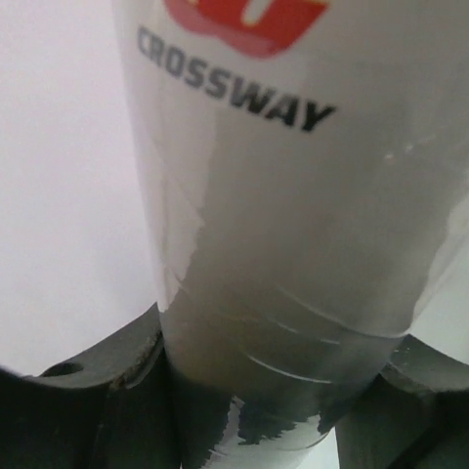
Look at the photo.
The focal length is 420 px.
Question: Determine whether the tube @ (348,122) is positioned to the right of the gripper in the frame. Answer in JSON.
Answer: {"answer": true}

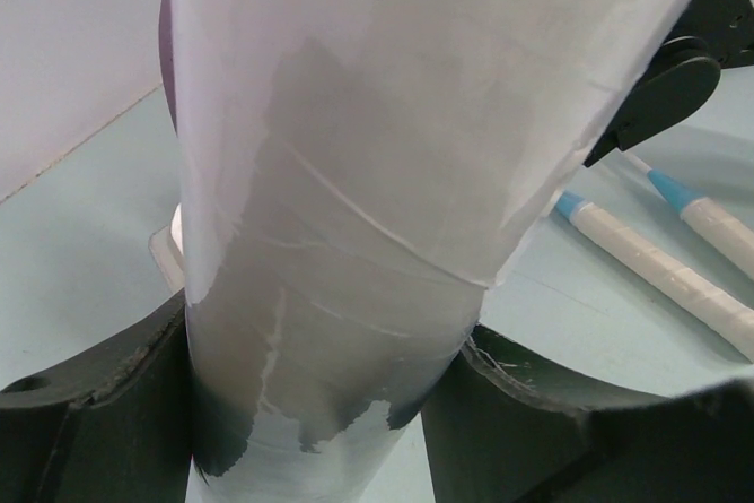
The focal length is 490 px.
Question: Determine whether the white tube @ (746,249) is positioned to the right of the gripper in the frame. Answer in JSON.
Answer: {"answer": true}

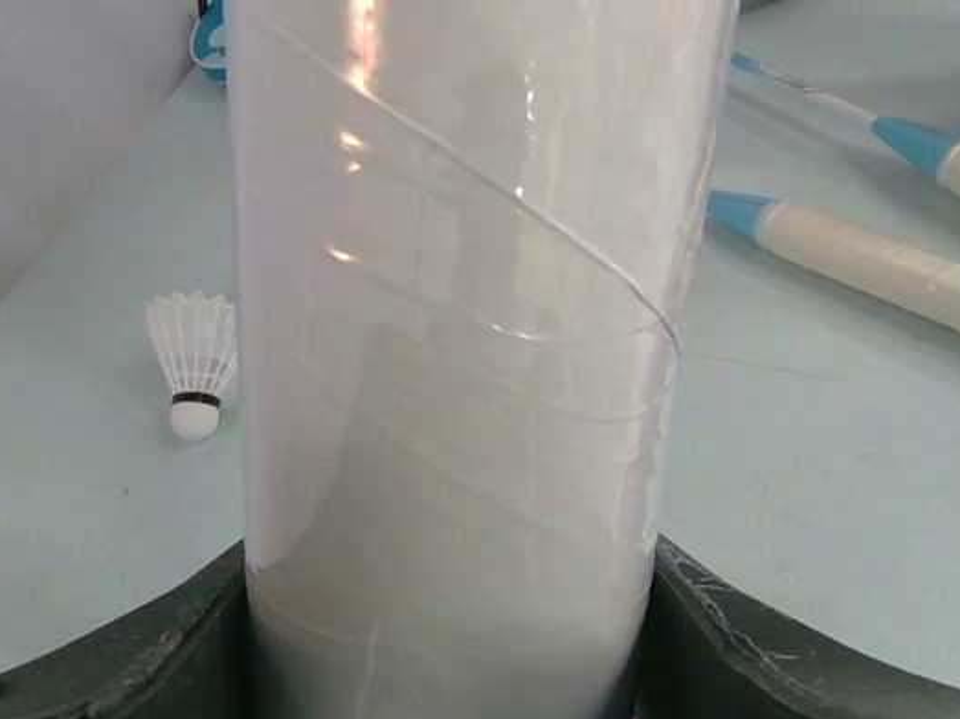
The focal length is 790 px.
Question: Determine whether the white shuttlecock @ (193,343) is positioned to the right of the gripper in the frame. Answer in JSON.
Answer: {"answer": false}

